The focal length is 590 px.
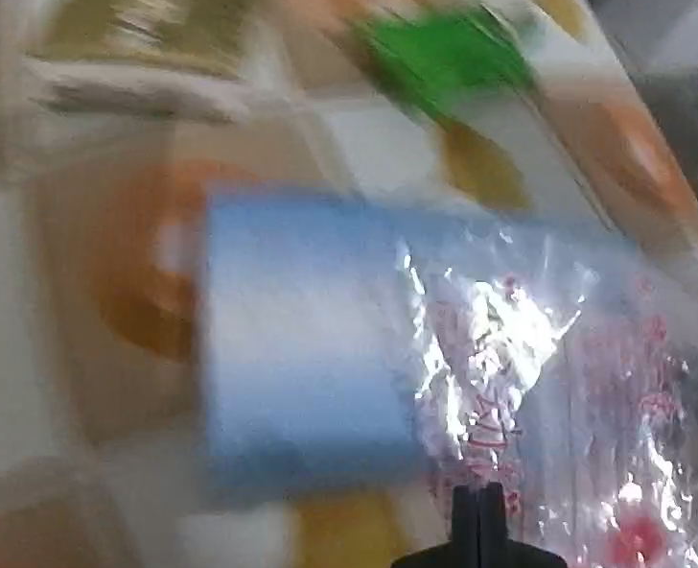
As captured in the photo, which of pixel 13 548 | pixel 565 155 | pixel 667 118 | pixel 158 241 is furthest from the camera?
pixel 667 118

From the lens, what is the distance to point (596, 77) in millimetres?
264

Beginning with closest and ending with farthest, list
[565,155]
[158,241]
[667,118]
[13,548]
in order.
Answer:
[13,548], [158,241], [565,155], [667,118]

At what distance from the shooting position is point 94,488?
13.5cm

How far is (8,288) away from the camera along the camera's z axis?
0.503ft

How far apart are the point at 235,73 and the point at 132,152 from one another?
0.041m

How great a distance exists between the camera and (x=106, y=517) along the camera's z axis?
0.132m

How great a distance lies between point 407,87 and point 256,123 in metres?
0.056

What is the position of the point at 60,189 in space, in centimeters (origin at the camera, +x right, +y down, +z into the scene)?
(-9.3, -3.2, 17.1)

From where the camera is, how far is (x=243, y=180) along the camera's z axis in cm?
18.7

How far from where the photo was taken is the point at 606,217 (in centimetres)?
21.8

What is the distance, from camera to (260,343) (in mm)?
128

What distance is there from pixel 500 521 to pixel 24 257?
0.149m

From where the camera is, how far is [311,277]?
0.136m

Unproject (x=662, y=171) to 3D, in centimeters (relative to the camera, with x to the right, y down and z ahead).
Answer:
(14.3, -5.7, 24.6)

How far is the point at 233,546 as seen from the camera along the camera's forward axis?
136mm

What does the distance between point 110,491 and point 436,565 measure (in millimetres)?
90

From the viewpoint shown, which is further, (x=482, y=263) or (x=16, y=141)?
(x=16, y=141)

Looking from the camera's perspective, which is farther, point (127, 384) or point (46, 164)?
point (46, 164)

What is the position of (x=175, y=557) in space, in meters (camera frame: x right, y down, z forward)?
(-0.046, 0.065, 0.131)

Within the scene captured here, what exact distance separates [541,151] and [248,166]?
11.7 centimetres

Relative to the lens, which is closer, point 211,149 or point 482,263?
point 482,263

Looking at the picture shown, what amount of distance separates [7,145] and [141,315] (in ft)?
0.275
